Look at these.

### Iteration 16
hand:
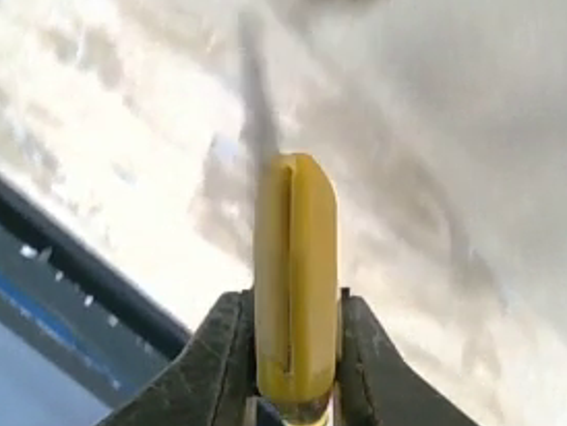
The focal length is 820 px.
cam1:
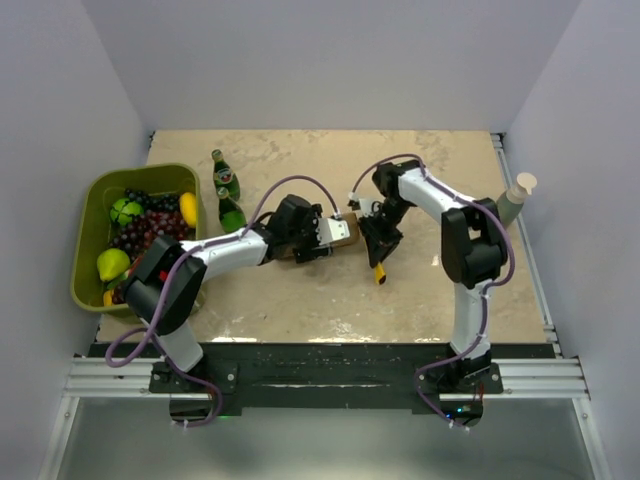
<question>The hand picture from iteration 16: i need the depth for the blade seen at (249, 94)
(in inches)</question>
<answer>The z-distance from the camera to the blade seen at (249, 94) is 7.6 inches.</answer>
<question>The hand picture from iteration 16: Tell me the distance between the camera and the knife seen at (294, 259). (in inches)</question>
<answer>In camera coordinates, the knife seen at (294, 259) has a depth of 4.4 inches.</answer>

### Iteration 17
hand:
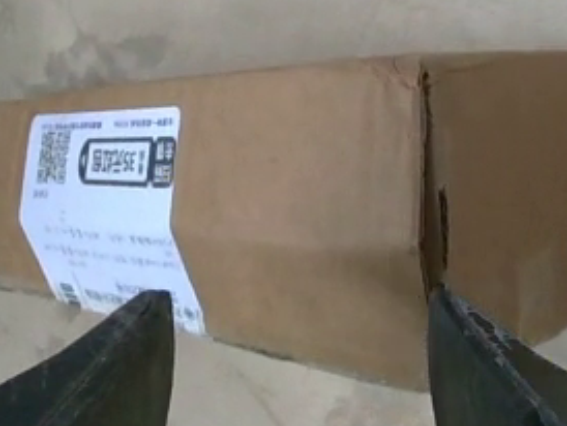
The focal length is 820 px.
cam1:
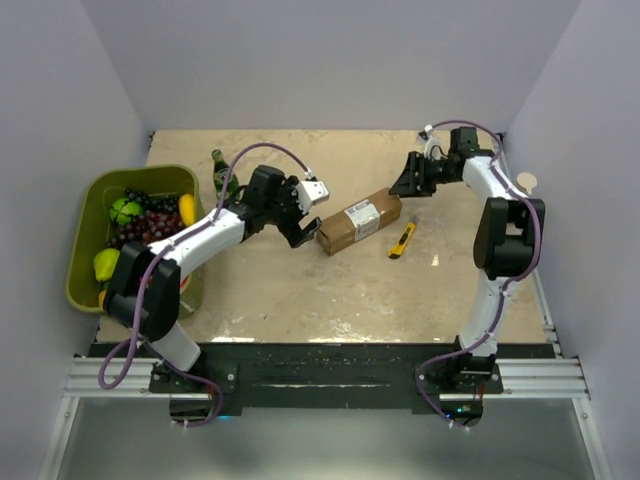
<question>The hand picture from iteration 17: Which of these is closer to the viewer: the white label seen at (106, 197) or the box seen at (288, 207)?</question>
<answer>Between the box seen at (288, 207) and the white label seen at (106, 197), the nearer to the camera turns out to be the box.</answer>
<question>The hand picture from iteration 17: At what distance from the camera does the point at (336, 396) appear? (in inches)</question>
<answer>The point at (336, 396) lies at roughly 11.6 inches from the camera.</answer>
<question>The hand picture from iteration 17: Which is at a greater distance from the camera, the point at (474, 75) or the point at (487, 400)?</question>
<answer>Of the two, the point at (474, 75) and the point at (487, 400), the farther is the point at (474, 75).</answer>
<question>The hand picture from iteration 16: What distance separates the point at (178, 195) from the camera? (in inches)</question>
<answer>The distance between the camera and the point at (178, 195) comes out to 9.8 inches.</answer>
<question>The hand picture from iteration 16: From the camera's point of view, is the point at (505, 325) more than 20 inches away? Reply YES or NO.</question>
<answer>NO</answer>
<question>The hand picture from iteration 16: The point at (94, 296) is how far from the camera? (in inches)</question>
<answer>The depth of the point at (94, 296) is 14.1 inches.</answer>
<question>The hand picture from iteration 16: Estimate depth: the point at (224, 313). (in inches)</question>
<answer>The point at (224, 313) sits 5.1 inches from the camera.</answer>
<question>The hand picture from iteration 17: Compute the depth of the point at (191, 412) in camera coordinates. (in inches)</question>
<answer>The distance between the camera and the point at (191, 412) comes out to 14.0 inches.</answer>
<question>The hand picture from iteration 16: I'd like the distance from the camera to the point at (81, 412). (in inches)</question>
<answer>The depth of the point at (81, 412) is 19.8 inches.</answer>
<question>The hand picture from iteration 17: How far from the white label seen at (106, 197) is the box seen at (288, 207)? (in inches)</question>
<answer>The distance from the box seen at (288, 207) to the white label seen at (106, 197) is 2.8 inches.</answer>
